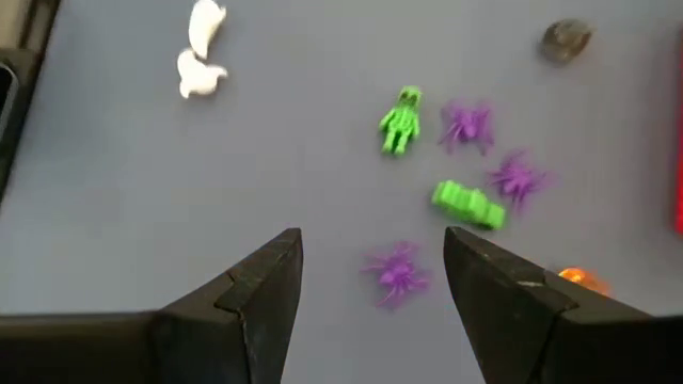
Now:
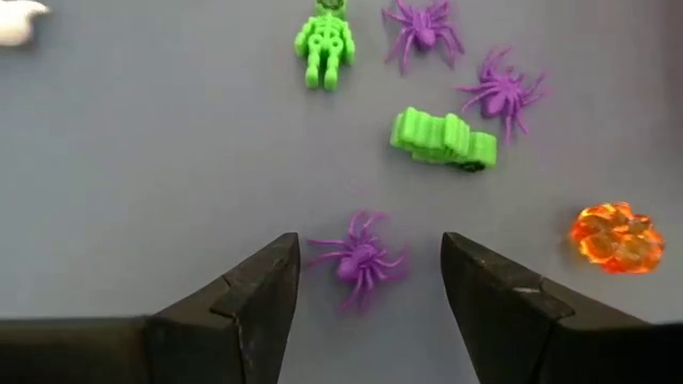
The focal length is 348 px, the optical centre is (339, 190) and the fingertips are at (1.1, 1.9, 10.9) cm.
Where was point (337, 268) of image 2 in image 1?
[380, 277]
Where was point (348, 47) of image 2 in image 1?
[415, 131]
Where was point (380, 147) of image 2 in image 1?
[424, 202]
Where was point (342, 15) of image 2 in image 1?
[414, 109]
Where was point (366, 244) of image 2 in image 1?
[404, 264]
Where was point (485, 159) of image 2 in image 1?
[494, 223]
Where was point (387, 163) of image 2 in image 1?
[427, 214]
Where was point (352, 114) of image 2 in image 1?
[409, 176]
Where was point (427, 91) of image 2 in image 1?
[464, 168]
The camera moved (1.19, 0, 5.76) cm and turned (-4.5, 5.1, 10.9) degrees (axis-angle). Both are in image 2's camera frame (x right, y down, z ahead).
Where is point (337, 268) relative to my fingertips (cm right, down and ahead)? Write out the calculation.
In image 1: (380, 277)
Lens distortion: small
Corrected for the turn = (380, 277) rotated by (4.5, -5.1, -10.9) degrees = (361, 242)
Shift in y = 242 − 268 = -26 px
Pixels from centre = 242 − 190 = 52 px
Depth = (focal length × move down − pixels from centre × move ahead) / shift = (348 × 0 − 52 × 5.76) / (-26) = (0 − 299.52) / (-26) = -299.52 / (-26) = 11.5 cm
Right of the camera = (x − centre x) × depth / focal length = (337 − 339) × 11.5 / 348 = -0.1 cm
Down from the camera = (y − centre y) × depth / focal length = (268 − 190) × 11.5 / 348 = 2.6 cm
From the fingertips = (right, down, depth) − fingertips = (-0.1, 2.6, 11.5) − (1.1, 1.9, 10.9) = (-1.2, 0.7, 0.6) cm
Between the fingers? yes
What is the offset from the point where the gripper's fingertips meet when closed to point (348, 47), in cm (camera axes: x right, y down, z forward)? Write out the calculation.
In image 1: (415, 131)
Lens distortion: small
Corrected for the turn = (415, 131) rotated by (4.5, -5.1, -10.9) degrees = (369, 93)
Shift in y = 93 − 47 = 46 px
Pixels from centre = 93 − 190 = -97 px
Depth = (focal length × move down − pixels from centre × move ahead) / shift = (348 × 0 − (-97) × 5.76) / 46 = (0 − (-558.72)) / 46 = 558.72 / 46 = 12.1 cm
Right of the camera = (x − centre x) × depth / focal length = (348 − 339) × 12.1 / 348 = 0.3 cm
Down from the camera = (y − centre y) × depth / focal length = (47 − 190) × 12.1 / 348 = -5.0 cm
From the fingertips = (right, down, depth) − fingertips = (0.3, -5.0, 12.1) − (1.1, 1.9, 10.9) = (-0.8, -6.9, 1.2) cm
Between the fingers? no
